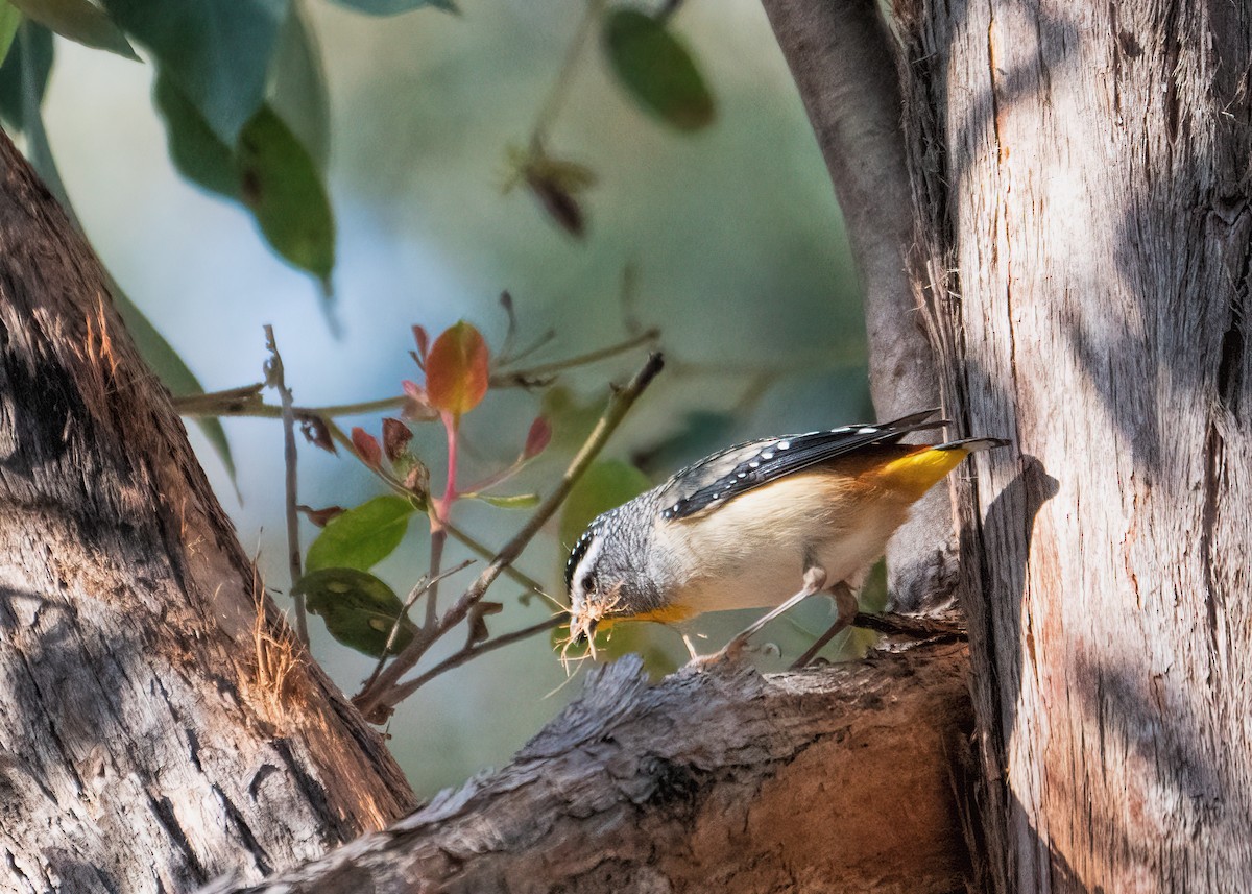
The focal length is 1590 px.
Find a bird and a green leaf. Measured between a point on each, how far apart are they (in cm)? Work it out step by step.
Bird: at (760, 525), depth ≈ 28.9 cm
Green leaf: at (257, 178), depth ≈ 36.6 cm
Offset in the image plane ≈ 13.3 cm
Depth offset = 36.6 - 28.9 = 7.7 cm
Straight-line distance = √(offset in the image plane² + depth offset²) = √(13.3² + 7.7²) = 15.4 cm
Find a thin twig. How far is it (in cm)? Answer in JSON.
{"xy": [384, 404], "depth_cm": 36.4}
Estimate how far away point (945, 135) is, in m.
0.267
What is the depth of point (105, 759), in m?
0.235
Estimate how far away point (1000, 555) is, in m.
0.255
